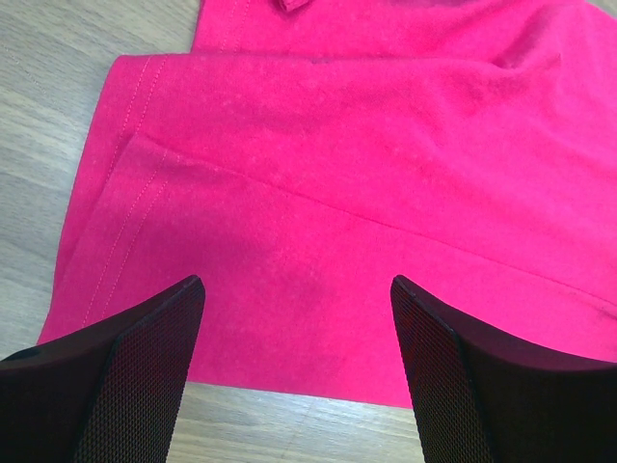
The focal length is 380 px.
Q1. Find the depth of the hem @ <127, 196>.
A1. 185 millimeters or so.

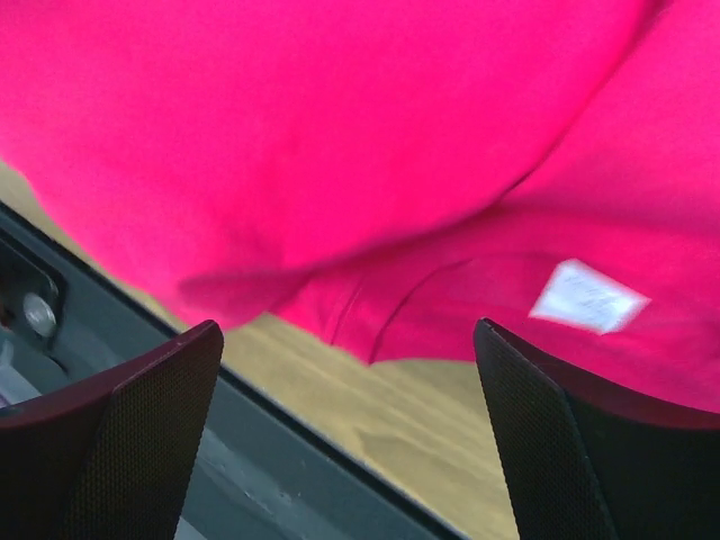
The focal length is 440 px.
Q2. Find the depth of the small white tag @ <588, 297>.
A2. 162 millimeters or so.

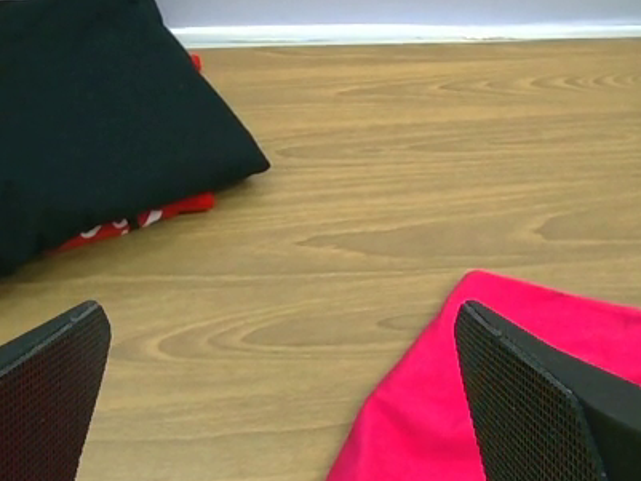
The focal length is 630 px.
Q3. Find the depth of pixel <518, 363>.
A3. 108 millimeters or so.

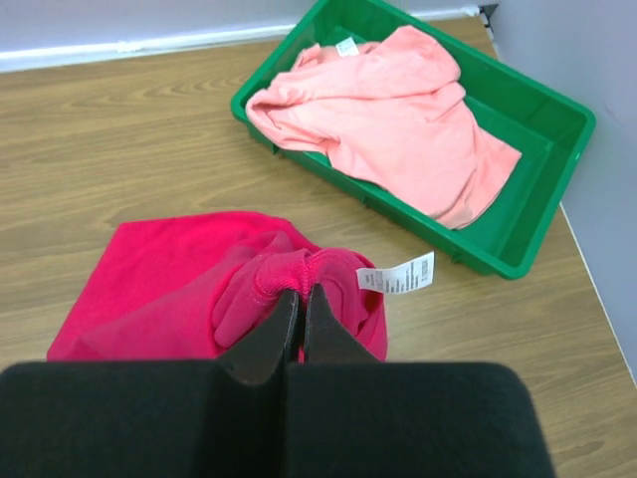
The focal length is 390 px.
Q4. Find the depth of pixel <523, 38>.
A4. 564 millimeters or so.

